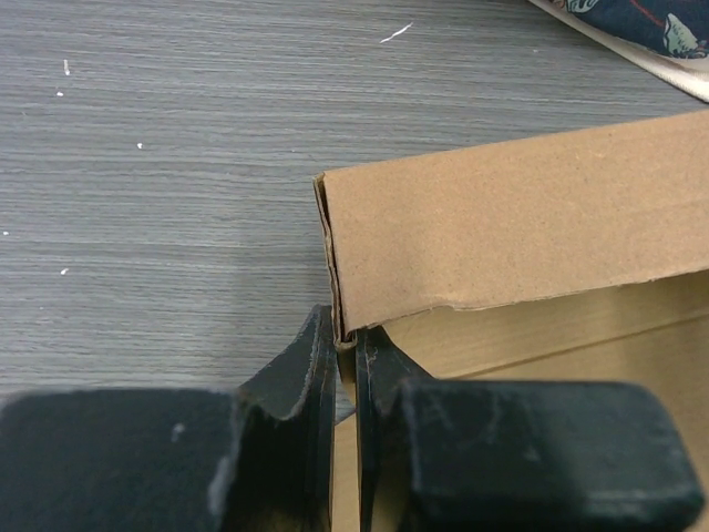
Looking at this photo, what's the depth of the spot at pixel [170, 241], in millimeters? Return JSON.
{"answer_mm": 207}
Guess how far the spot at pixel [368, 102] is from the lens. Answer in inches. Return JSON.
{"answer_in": 9.4}
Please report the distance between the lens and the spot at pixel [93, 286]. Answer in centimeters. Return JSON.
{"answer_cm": 19.8}
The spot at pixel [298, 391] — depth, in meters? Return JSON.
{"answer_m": 0.079}
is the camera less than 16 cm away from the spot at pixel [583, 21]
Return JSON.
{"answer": false}
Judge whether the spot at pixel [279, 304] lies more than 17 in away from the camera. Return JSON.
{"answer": false}
